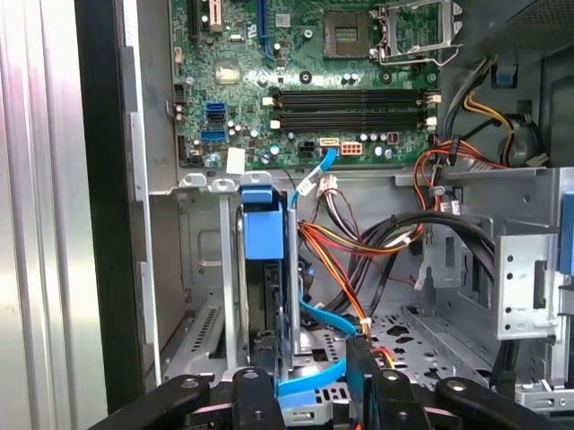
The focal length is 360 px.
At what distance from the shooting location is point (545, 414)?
20.5 cm

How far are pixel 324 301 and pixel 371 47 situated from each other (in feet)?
0.82

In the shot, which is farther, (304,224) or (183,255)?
(183,255)

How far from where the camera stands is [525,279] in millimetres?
203

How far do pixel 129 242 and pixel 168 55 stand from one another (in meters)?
0.21

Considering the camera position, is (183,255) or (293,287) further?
(183,255)

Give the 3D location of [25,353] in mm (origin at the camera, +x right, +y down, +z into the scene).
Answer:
(-268, 138, 359)

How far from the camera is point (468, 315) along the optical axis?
300 mm

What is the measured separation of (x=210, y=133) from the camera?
328mm

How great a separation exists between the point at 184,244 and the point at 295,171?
0.13 m

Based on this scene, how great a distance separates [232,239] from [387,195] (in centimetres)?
20.1

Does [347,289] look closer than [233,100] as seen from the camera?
Yes

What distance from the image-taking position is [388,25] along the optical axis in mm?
325

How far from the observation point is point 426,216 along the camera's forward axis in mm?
286

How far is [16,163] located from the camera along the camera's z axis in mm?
343

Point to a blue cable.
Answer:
(314,380)

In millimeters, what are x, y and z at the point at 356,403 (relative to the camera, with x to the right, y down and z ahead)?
(24, 64, 122)

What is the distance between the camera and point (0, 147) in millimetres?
340
